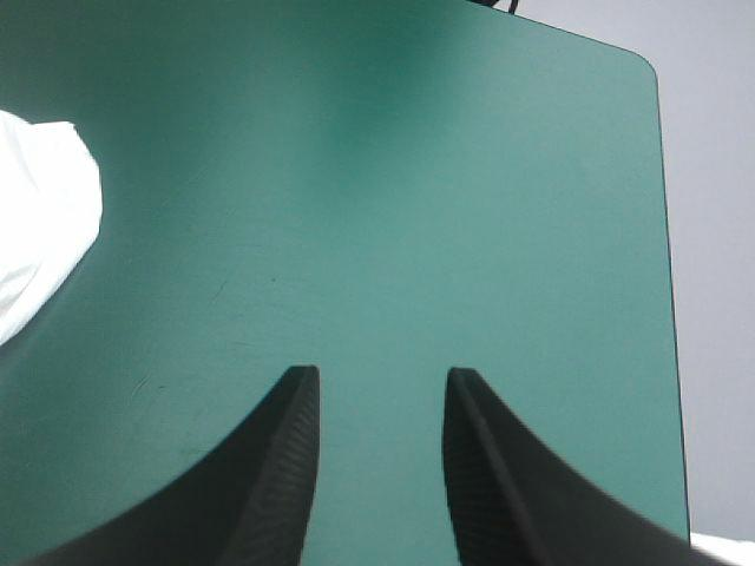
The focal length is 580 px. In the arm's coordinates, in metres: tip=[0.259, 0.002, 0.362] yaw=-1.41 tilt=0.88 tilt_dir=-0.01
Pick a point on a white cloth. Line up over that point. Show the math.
White cloth: pixel (51, 197)
Going straight down, the gripper lands at: (281, 516)
Offset right in the picture ≈ -0.185 m
Offset up in the picture ≈ 0.205 m
Picture right, in the arm's axes = (cos(yaw), sin(yaw)) = (cos(-1.41), sin(-1.41)) = (0.160, -0.987)
Picture up, in the arm's axes = (-sin(yaw), cos(yaw)) = (0.987, 0.160)
Move = offset right × picture right + offset up × picture up = -0.185 × (0.160, -0.987) + 0.205 × (0.987, 0.160) = (0.173, 0.215) m
Goal = tip + move = (0.259, 0.002) + (0.173, 0.215) = (0.432, 0.217) m
Distance to move = √(0.173² + 0.215²) = 0.276 m
Already lined up (within 0.02 m)? 0.276 ≥ 0.02, so no
